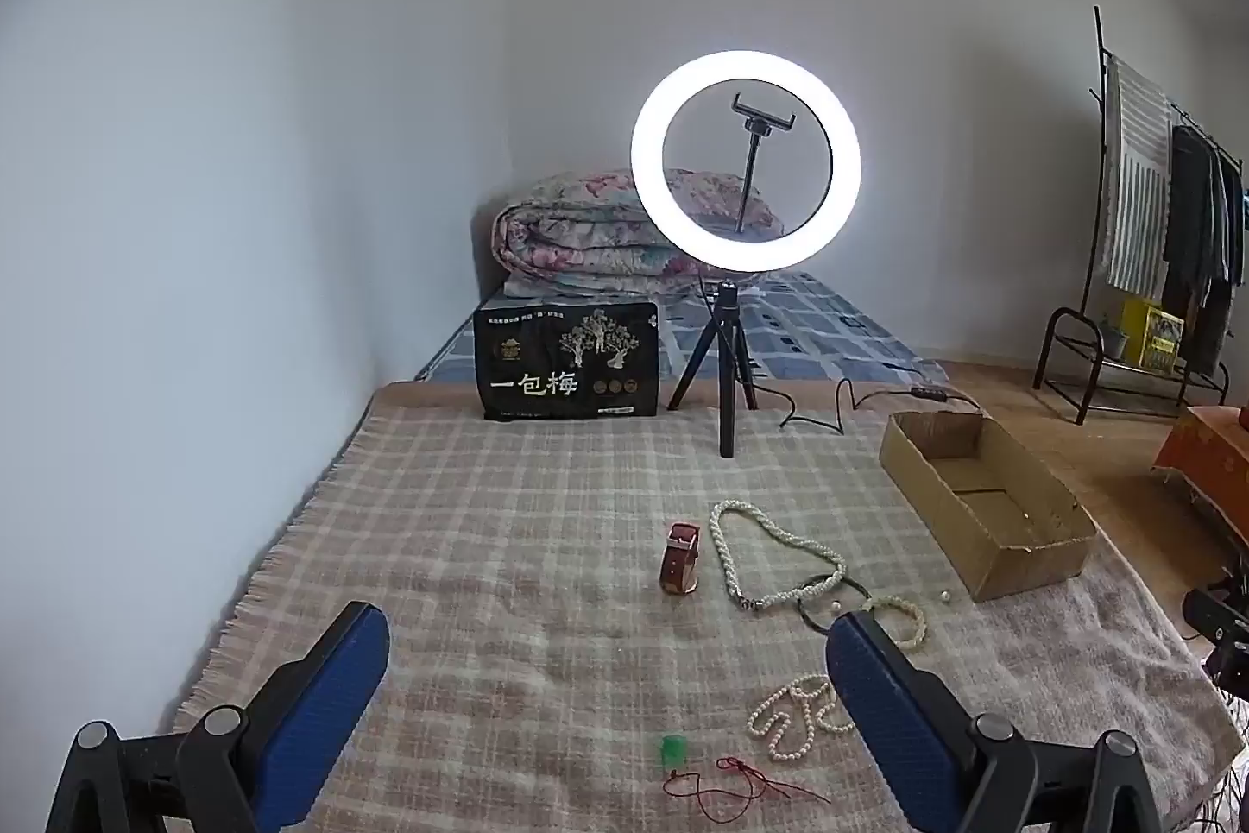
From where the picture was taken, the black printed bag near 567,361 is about 67.6 cm away.
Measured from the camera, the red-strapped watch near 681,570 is 40.5 cm away.
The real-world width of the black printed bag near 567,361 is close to 15.5 cm.
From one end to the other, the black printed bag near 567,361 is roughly 23.8 cm.
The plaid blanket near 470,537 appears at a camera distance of 49.1 cm.
